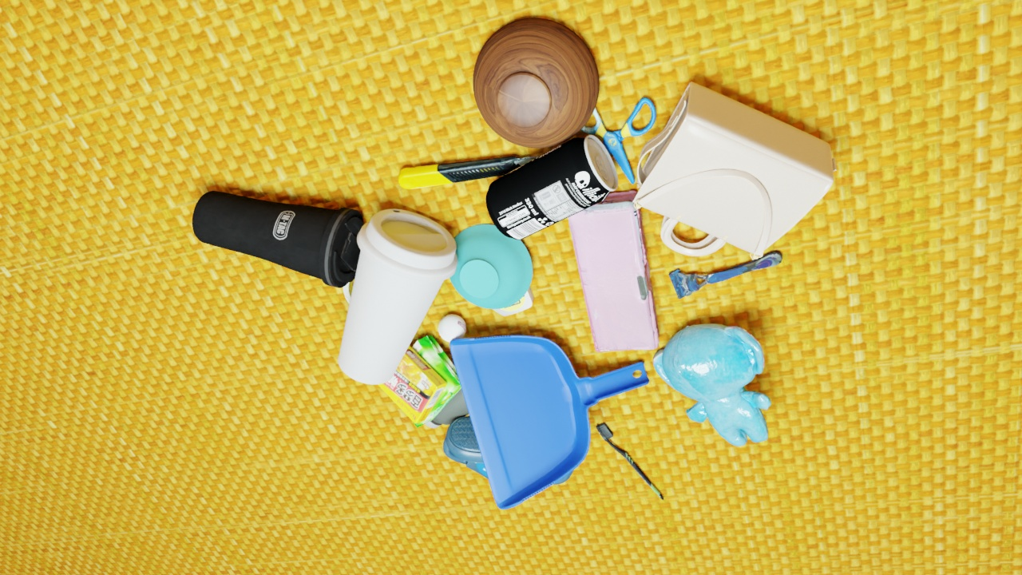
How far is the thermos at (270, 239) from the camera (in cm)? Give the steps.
Edges: (192, 226), (359, 250)
True size across the line of sight ≈ 22.5 cm
Apparent size = √((359 - 192)² + (250 - 226)²) = 169 px
Focal length ≈ 730 px
Distance = focal length × true size / apparent size = 730 × 22.5 / 169 = 97.2 cm
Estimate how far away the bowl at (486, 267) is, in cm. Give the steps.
Edges: (492, 224), (493, 310)
True size across the line of sight ≈ 11.3 cm
Apparent size = √((493 - 492)² + (310 - 224)²) = 86 px
Distance = focal length × true size / apparent size = 730 × 11.3 / 86 = 95.9 cm
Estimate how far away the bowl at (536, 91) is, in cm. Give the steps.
Edges: (536, 17), (536, 148)
True size across the line of sight ≈ 14.6 cm
Apparent size = 148 - 17 = 131 px
Distance = focal length × true size / apparent size = 730 × 14.6 / 131 = 81.4 cm
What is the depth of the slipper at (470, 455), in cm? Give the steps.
Edges: (447, 427), (561, 483)
True size across the line of sight ≈ 20.3 cm
Apparent size = √((561 - 447)² + (483 - 427)²) = 127 px
Distance = focal length × true size / apparent size = 730 × 20.3 / 127 = 116.7 cm
